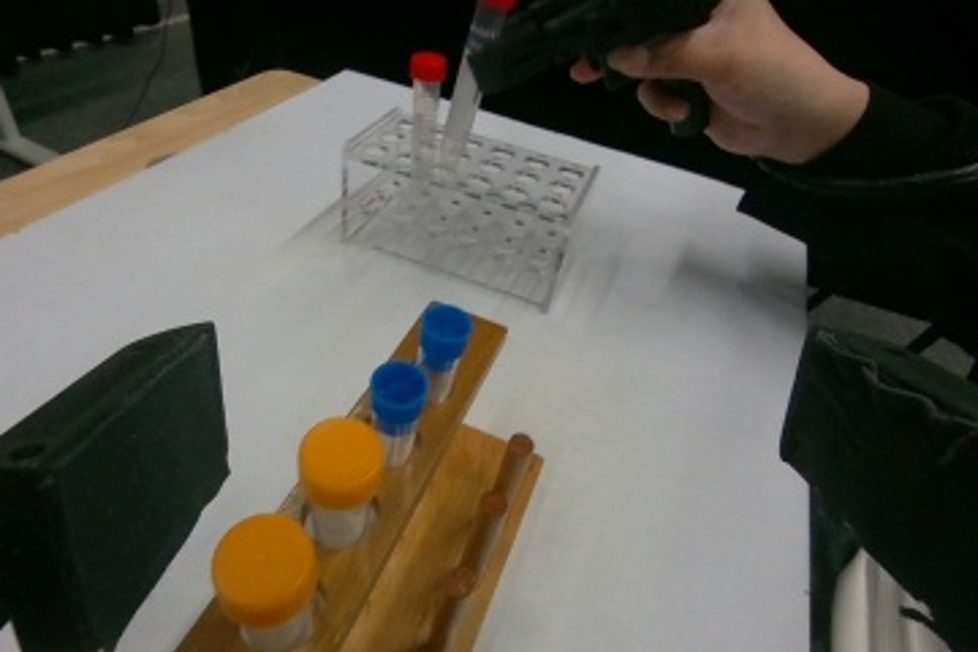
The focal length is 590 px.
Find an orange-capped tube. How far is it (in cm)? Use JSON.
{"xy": [267, 569], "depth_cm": 11.9}
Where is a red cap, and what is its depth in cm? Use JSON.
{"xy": [425, 63], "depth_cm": 35.0}
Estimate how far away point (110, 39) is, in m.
2.251
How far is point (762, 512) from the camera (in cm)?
29.4
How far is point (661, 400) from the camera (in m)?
0.343
